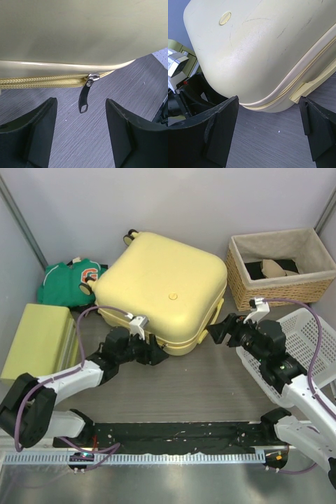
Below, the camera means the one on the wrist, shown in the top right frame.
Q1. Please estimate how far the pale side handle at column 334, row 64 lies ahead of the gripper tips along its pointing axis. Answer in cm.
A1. Approximately 11.7cm.

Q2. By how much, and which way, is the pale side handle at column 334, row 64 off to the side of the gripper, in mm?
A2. 124mm right to line up with the pale side handle at column 334, row 64.

